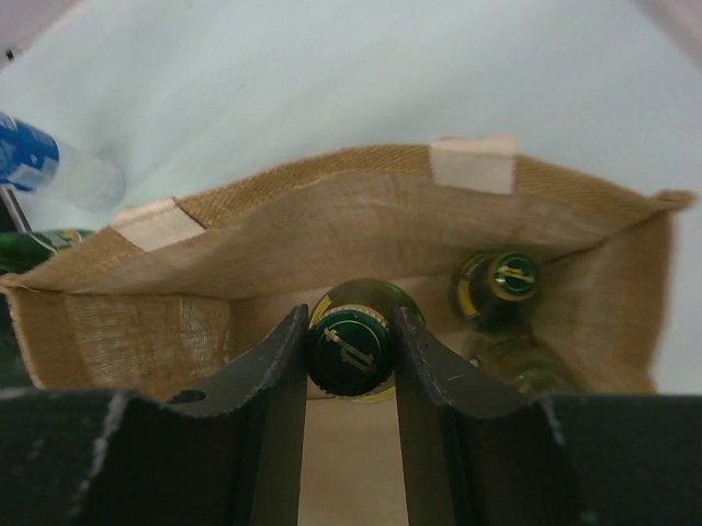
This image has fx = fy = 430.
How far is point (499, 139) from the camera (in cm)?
18.5
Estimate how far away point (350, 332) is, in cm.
11.5
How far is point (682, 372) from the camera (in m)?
0.383
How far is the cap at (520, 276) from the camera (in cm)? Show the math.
Physical size ~ 2.6 cm
Edges: (490, 276), (539, 276)
Apparent size = 539 - 490 = 49 px
Distance from the camera = focal length * physical size / apparent size = 430 * 2.6 / 49 = 22.8 cm
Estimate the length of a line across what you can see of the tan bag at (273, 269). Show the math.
Physical size ~ 29.9 cm
Edges: (26, 273), (668, 263)
Apparent size = sqrt((668 - 26)**2 + (273 - 263)**2) = 642 px
